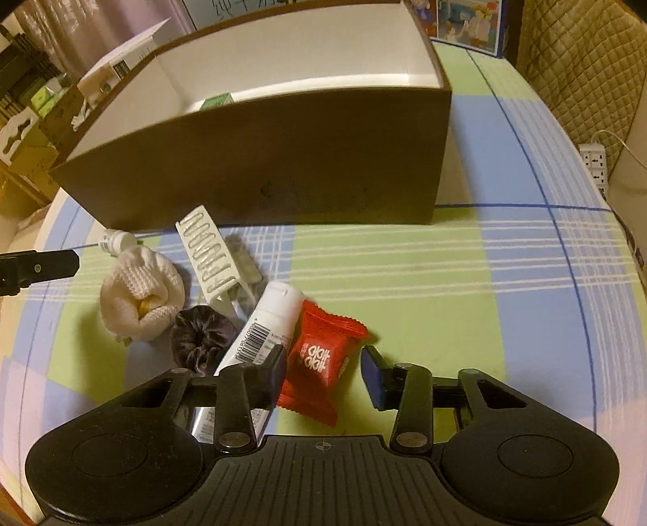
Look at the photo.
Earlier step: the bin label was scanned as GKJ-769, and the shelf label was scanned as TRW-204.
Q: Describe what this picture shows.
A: A black gripper is over a table with a plaid cloth, where a white tube, a red packet, a dark scrunchie and other small items lie in front of a brown box.
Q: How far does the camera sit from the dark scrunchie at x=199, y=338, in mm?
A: roughly 192 mm
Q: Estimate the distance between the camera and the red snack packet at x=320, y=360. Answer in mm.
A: roughly 171 mm
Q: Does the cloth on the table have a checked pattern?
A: Yes, the cloth has a checked pattern.
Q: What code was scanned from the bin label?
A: GKJ-769
